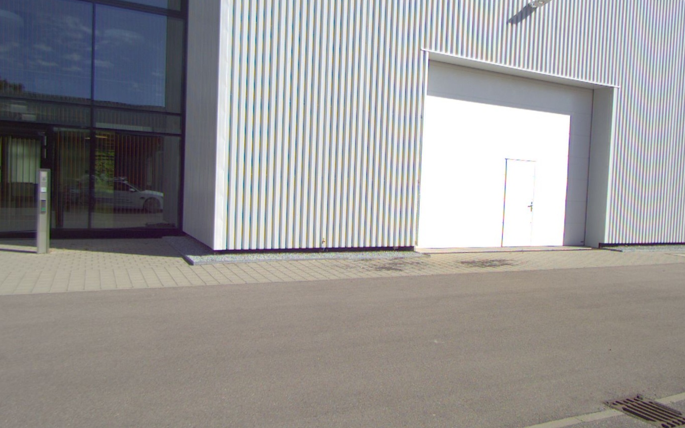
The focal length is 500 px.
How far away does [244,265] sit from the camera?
338 inches

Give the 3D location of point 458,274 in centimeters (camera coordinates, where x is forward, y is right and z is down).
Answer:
(873, 201, 101)

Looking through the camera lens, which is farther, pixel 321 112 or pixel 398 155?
pixel 398 155

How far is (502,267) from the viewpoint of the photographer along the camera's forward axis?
31.5 feet

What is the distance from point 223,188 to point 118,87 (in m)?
4.80

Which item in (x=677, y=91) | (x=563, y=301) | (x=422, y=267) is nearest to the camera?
(x=563, y=301)

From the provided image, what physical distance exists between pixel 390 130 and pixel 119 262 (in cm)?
600

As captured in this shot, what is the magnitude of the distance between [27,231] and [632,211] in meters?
16.2

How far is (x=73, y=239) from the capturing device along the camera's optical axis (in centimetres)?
1076

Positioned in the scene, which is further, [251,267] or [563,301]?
[251,267]

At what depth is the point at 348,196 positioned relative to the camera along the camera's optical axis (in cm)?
1051

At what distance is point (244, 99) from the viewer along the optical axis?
30.8 ft

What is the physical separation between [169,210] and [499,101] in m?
9.66

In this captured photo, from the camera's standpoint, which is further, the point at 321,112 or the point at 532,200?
the point at 532,200

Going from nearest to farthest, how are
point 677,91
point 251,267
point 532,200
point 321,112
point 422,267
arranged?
point 251,267 → point 422,267 → point 321,112 → point 532,200 → point 677,91

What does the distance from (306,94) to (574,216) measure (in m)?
9.23

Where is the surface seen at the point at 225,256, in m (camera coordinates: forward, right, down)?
(9.10, -2.16, 0.75)

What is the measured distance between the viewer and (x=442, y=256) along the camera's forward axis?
10571 mm

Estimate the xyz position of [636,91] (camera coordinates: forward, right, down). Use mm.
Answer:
(14561, 8505, -3409)

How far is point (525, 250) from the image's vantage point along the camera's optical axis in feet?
40.1

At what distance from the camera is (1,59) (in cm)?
1062

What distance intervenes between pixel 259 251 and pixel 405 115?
14.2 feet

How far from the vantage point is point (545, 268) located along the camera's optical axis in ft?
32.5
